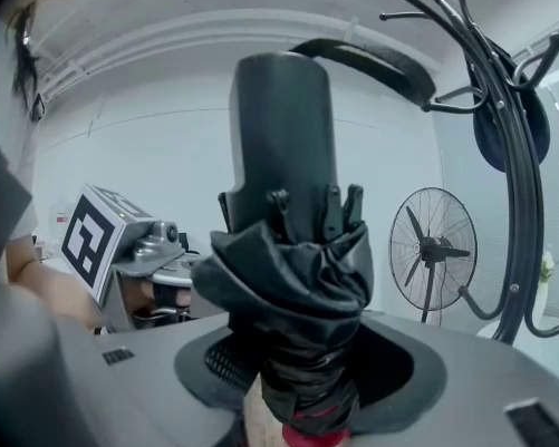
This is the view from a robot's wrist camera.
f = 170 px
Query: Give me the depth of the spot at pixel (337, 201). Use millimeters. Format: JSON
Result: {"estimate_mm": 72}
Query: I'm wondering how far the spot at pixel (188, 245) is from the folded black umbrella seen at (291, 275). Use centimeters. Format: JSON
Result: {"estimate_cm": 143}
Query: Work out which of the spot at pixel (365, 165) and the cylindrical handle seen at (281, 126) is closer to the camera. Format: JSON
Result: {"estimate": "cylindrical handle seen at (281, 126)"}
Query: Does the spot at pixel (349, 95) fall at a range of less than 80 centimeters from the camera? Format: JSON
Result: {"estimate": false}
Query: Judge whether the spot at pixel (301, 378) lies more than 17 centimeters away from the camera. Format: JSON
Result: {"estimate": false}
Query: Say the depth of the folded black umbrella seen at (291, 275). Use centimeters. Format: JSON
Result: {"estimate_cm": 6}
